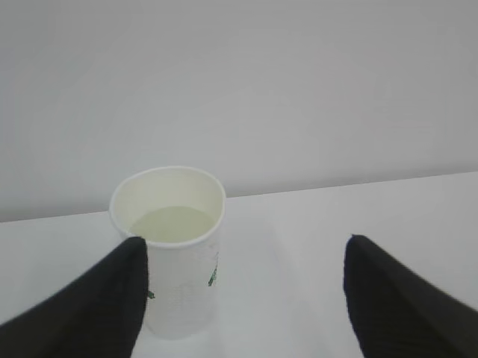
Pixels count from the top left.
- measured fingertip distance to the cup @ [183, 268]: 0.126 meters
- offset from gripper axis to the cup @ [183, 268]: left 0.039 meters; down 0.069 meters
